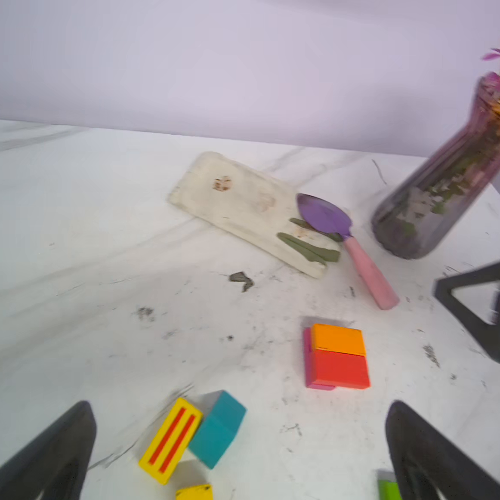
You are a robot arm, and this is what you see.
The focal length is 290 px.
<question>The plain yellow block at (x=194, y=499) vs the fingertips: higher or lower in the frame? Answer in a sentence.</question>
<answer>In the frame, the plain yellow block at (x=194, y=499) appears lower than the fingertips.</answer>
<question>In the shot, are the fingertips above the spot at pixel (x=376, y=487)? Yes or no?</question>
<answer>Yes.</answer>
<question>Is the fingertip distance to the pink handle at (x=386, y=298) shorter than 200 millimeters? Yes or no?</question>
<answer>no</answer>
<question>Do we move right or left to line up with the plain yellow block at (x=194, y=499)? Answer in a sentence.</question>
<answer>The plain yellow block at (x=194, y=499) is positioned to the gripper's left.</answer>
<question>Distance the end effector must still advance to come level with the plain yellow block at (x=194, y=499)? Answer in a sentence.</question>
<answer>Counting only the direction the gripper points, the plain yellow block at (x=194, y=499) is ahead of the jaw tips by 0.061 meters.</answer>
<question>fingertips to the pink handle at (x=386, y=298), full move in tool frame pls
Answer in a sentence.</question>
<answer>The fingertips will meet the pink handle at (x=386, y=298) after a gripper-frame move of 0.190 meters to the right, 0.128 meters down and 0.249 meters forward.</answer>
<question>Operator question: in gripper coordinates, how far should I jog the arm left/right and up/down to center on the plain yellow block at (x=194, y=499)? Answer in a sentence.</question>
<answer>Aligning the claw with the plain yellow block at (x=194, y=499) in gripper coordinates takes 0.036 meters to the left and 0.172 meters down.</answer>
